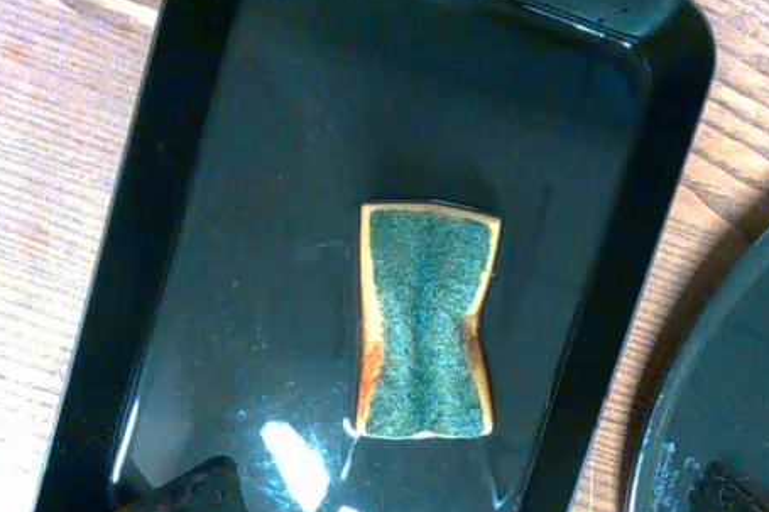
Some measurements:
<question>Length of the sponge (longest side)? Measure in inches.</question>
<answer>roughly 3.7 inches</answer>
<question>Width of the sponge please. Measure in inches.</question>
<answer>roughly 1.9 inches</answer>
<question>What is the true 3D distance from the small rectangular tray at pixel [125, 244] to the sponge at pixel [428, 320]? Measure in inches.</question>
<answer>roughly 4.5 inches</answer>
